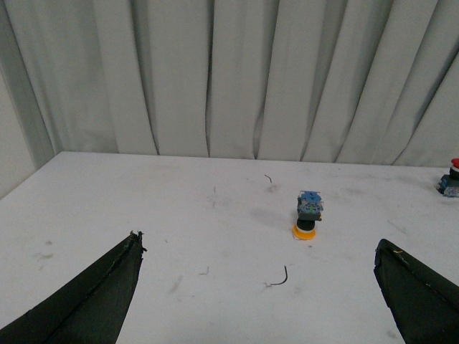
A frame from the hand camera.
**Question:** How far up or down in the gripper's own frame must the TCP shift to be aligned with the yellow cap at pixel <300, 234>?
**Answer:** Down: 9.7 inches

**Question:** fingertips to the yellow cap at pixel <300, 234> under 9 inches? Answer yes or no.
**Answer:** No

